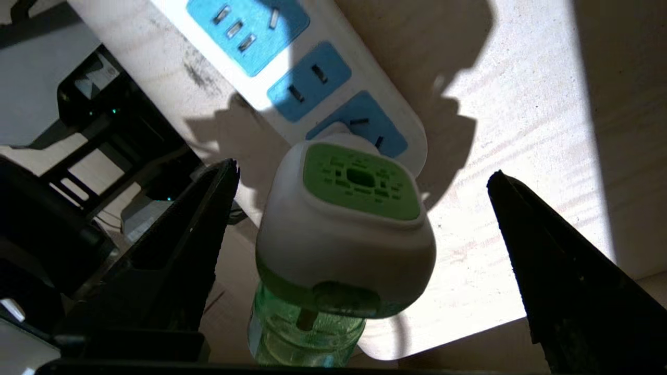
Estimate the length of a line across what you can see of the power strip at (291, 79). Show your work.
True size ≈ 5.4 cm
Edge pixels: (259, 111), (349, 25)
Size in pixels = sqrt((349 - 259)^2 + (111 - 25)^2) = 124 px
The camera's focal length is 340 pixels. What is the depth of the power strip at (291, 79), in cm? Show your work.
Distance from the camera = focal length * true size / size in pixels = 340 * 5.4 / 124 = 14.8 cm
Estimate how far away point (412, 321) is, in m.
0.246
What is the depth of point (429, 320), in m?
0.245
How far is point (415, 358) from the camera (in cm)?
27.0
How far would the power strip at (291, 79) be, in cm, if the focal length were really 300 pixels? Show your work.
Distance from the camera = focal length * true size / size in pixels = 300 * 5.4 / 124 = 13.1 cm
